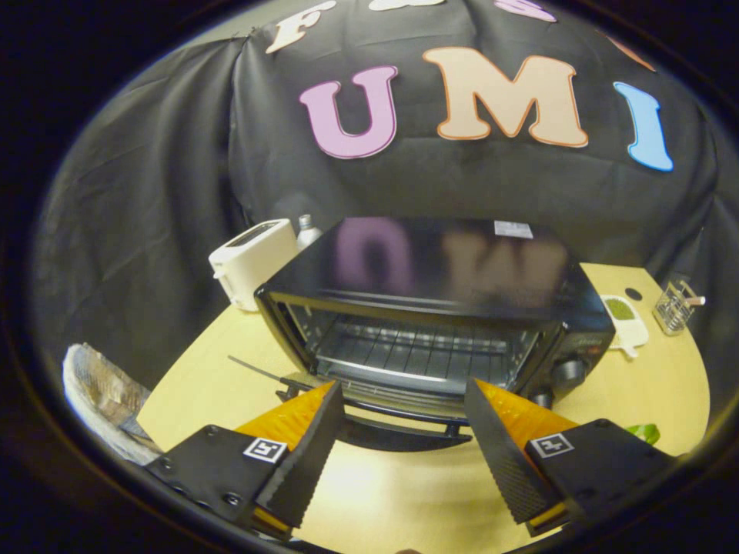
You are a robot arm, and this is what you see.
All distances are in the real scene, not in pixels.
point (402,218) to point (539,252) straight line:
8.4 in.
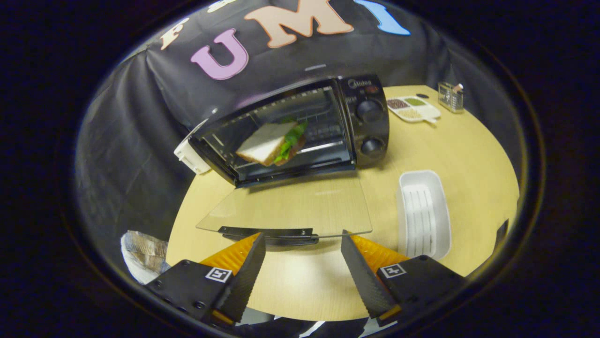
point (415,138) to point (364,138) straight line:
7.2 in.
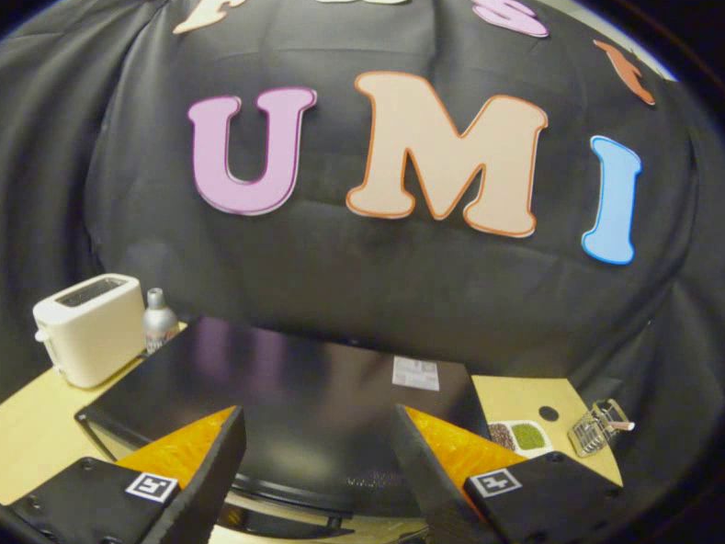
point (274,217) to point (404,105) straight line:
14.3 in.
